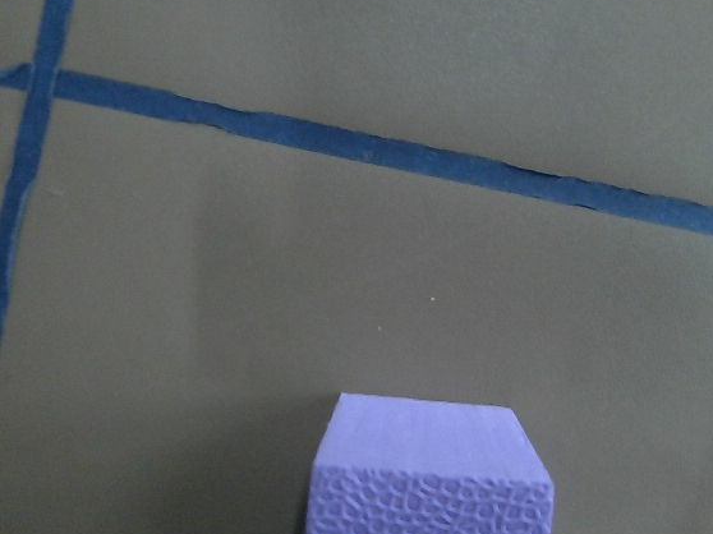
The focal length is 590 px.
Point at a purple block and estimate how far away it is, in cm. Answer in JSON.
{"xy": [415, 475], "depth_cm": 14.3}
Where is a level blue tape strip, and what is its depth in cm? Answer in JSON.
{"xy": [38, 79], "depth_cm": 20.0}
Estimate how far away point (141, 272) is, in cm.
20.3
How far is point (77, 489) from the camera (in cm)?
20.4
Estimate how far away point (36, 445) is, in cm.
20.3
